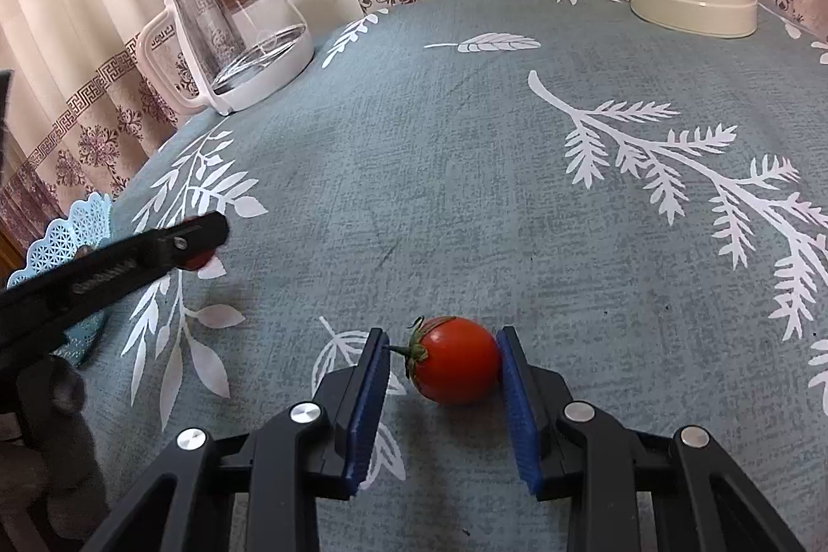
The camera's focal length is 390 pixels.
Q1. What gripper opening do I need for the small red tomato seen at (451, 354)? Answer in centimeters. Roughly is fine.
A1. 3

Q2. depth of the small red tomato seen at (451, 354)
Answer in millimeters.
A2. 106

